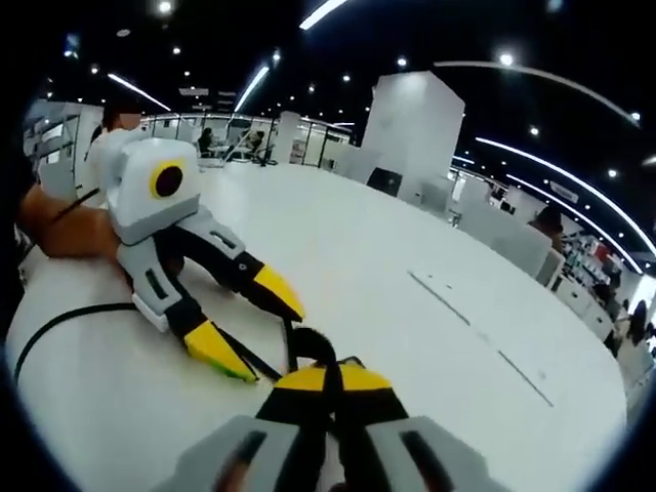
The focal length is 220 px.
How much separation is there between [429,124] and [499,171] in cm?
353.3

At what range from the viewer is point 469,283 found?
0.332 meters

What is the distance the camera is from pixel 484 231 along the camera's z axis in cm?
78.9

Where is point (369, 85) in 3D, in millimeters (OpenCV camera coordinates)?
(766, -3446, 3178)

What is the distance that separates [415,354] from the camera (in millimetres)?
169

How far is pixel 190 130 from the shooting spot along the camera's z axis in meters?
4.499

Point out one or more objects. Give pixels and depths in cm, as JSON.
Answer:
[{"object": "white pillar", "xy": [420, 133], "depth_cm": 224.0}]

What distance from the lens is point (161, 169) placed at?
0.296 ft

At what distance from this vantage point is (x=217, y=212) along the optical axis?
361mm

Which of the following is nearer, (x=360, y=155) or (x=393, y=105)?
(x=360, y=155)

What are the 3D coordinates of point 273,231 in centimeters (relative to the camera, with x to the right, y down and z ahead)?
(-9.3, -4.6, 33.9)

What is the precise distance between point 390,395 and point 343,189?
931 millimetres

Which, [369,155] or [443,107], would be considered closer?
[369,155]

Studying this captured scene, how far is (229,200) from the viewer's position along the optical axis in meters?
0.446

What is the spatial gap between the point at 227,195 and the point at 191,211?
0.386 meters

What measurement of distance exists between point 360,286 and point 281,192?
0.464 meters

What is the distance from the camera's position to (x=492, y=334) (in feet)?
0.683

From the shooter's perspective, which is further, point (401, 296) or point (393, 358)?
point (401, 296)
